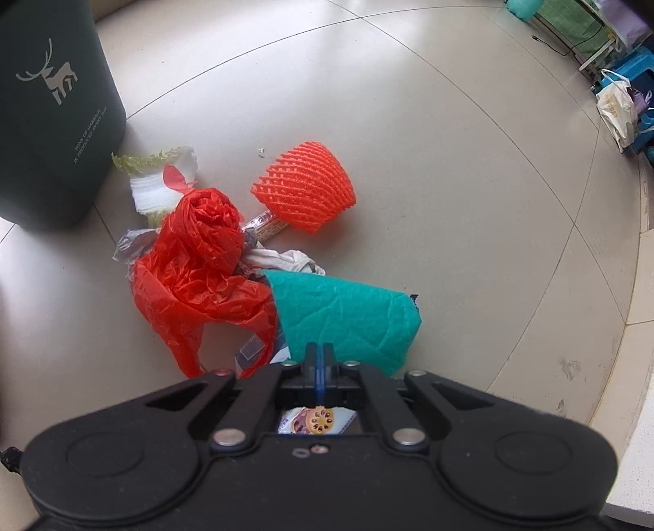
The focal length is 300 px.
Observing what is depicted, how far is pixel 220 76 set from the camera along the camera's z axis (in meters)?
0.348

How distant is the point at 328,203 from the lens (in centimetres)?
28.3

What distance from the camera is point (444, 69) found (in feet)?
1.550

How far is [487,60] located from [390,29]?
0.917 ft

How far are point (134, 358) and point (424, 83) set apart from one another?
2.013 ft

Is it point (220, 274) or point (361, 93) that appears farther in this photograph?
point (361, 93)

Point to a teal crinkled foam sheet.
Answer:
(347,315)

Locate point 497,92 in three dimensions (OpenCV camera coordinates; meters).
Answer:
(0.387, -0.423, 0.499)

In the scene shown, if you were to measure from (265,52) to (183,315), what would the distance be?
0.435m

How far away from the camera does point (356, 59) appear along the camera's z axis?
1.377ft

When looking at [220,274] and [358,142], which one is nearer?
[220,274]

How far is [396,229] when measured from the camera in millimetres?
343

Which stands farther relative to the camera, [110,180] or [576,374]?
[576,374]

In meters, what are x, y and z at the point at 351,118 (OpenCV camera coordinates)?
(0.036, -0.224, 0.374)

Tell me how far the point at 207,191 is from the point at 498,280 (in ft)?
1.202

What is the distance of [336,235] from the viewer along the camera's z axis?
325mm

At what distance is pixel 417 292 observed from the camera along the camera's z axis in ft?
1.082

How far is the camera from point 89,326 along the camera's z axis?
264 millimetres
